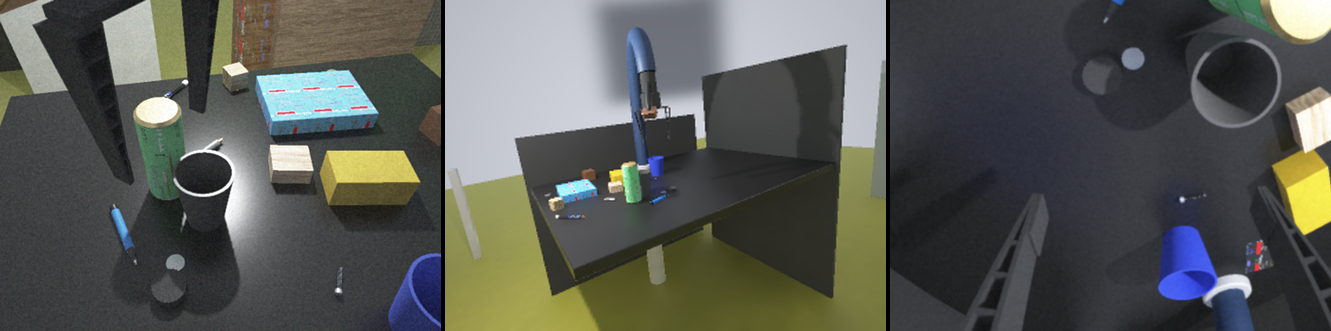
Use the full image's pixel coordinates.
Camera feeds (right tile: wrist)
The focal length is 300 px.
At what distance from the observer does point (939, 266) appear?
0.516 meters

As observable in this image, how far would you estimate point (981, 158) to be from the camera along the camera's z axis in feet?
1.152

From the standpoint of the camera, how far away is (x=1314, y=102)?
258 millimetres

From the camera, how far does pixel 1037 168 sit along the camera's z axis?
13.91 inches

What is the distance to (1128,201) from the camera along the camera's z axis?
0.375m

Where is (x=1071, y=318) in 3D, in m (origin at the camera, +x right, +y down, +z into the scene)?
(-0.086, 0.326, 0.583)

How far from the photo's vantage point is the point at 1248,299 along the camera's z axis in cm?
52.1

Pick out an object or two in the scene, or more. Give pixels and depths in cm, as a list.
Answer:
- bolt (1191, 196): 36.0 cm
- cup (1231, 78): 25.4 cm
- block (1313, 119): 26.4 cm
- coin (1132, 57): 26.9 cm

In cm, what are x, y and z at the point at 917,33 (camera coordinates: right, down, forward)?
(-21.3, -14.0, 26.0)

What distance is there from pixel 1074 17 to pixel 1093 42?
0.099ft

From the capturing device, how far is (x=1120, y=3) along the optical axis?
0.234 meters

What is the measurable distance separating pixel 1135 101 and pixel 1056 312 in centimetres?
48.1

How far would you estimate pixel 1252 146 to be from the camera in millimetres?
319

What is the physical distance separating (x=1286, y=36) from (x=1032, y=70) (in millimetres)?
233
